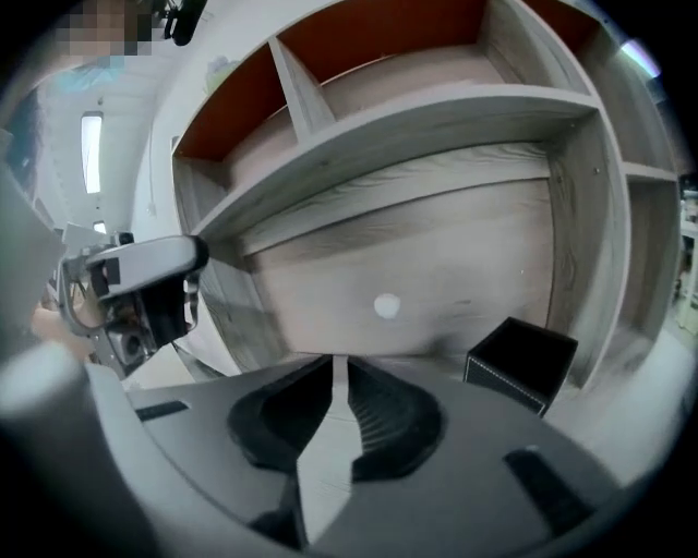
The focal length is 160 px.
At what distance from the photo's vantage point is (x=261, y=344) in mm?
385

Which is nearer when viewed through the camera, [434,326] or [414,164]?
[414,164]

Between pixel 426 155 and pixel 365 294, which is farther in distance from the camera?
pixel 365 294

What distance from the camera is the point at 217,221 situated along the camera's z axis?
0.686ft

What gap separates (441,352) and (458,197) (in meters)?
0.276

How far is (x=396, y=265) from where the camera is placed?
0.264m

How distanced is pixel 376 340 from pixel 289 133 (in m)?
0.446

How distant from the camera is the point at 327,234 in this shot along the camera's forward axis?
0.291m

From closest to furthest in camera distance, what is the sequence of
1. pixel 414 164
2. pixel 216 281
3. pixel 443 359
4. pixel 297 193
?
1. pixel 414 164
2. pixel 297 193
3. pixel 443 359
4. pixel 216 281

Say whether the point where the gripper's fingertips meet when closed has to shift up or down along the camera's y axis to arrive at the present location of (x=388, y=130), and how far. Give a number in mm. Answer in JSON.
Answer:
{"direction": "up", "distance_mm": 186}

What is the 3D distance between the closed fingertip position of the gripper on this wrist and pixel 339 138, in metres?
0.172

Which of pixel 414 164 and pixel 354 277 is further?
pixel 354 277

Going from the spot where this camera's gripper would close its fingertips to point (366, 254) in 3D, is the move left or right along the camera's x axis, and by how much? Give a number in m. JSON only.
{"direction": "right", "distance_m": 0.048}

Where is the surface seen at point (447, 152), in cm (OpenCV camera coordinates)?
(13.8, -16.6, 16.4)

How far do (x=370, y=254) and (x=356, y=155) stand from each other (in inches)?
6.14

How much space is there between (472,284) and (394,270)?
13.2cm

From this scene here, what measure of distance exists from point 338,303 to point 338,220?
16.2 cm

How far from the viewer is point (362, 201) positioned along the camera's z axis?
23.5 centimetres

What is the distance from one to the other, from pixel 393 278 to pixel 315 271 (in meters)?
0.150

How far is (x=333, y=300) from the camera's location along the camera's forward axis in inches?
13.09

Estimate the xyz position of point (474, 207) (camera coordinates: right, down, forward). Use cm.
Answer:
(18.9, -10.1, 18.8)

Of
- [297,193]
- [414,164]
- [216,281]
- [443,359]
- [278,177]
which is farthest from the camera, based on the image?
[216,281]

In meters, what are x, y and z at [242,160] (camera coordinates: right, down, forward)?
(-0.231, -0.271, 0.298)

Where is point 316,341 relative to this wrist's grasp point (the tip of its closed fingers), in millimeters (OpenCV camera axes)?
(-56, 103, 277)

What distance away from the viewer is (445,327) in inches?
10.37

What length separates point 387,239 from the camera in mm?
255

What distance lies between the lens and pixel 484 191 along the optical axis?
0.571 feet
